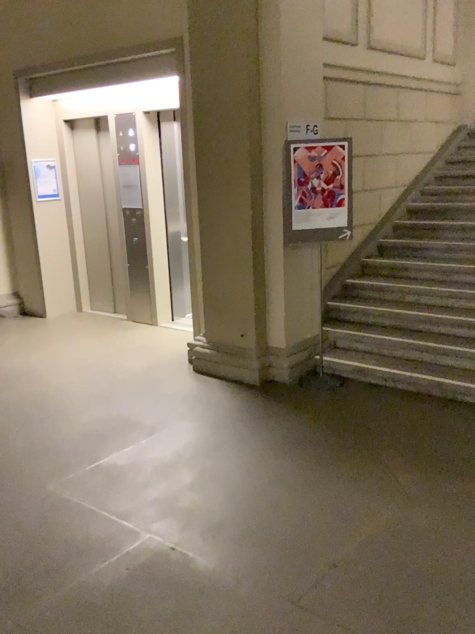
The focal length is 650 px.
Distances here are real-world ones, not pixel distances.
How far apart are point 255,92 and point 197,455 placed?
2.58m

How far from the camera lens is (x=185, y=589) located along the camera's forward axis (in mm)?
2614

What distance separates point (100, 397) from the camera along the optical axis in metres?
4.84

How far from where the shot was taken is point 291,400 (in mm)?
4661

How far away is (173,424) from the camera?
4.31 metres

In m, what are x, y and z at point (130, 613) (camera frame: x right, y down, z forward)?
(-0.41, 1.15, 2.49)

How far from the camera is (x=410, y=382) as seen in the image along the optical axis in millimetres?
4730

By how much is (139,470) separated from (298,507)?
974mm

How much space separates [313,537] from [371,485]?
582mm

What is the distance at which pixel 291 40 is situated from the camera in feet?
15.3

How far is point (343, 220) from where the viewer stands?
4.77 m

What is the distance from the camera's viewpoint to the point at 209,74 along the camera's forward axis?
4798 mm

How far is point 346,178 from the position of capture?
4750 mm

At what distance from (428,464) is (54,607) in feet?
6.86

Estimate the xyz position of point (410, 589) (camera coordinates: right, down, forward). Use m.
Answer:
(0.69, 1.09, 2.56)

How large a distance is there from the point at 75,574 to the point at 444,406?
2698 mm

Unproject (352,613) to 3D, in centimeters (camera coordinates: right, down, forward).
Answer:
(44, 113, 244)

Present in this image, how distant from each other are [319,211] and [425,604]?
289 centimetres
